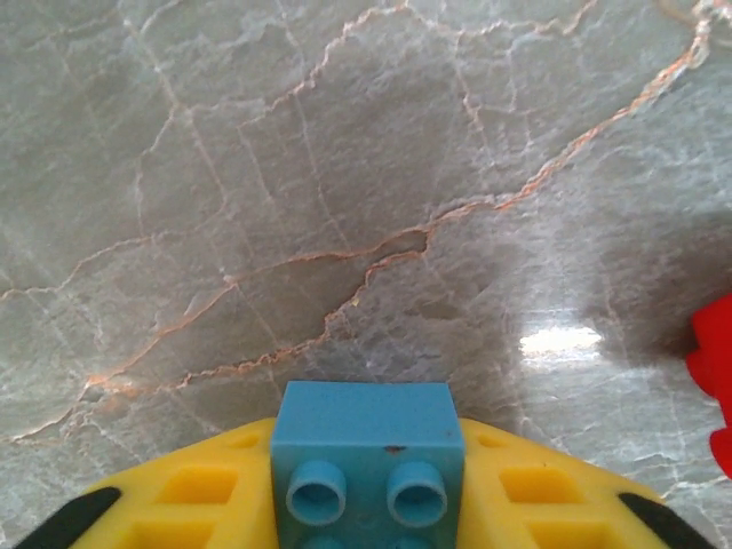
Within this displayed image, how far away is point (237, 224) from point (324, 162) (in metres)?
0.019

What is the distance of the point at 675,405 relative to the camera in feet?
0.296

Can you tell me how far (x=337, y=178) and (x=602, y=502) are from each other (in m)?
0.063

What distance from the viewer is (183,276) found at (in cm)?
8.4

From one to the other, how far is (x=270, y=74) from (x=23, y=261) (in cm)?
5.8

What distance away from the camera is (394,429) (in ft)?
0.246

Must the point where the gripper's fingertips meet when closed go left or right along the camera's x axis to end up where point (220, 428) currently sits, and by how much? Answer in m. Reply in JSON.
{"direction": "left", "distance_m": 0.031}

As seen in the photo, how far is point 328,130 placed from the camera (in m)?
0.075

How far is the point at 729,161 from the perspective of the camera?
0.075m

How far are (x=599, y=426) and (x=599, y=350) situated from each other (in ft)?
0.058

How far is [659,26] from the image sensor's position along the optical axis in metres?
0.070

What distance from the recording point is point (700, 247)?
8.0 centimetres

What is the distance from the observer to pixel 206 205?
0.262 ft

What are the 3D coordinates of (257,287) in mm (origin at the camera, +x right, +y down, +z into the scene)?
(-19, 2, 84)

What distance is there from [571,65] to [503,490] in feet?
0.217

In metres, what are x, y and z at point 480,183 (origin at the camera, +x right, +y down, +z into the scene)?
(0.021, -0.016, 0.078)

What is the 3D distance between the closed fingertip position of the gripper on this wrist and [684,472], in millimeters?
68

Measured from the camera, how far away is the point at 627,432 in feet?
0.303

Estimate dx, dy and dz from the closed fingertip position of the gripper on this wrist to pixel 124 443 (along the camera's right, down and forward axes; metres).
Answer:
(-0.052, 0.001, 0.003)

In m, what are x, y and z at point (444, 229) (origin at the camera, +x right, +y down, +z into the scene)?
(0.015, -0.008, 0.080)

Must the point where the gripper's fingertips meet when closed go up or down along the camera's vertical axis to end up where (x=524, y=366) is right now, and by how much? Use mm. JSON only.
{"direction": "up", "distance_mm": 17}
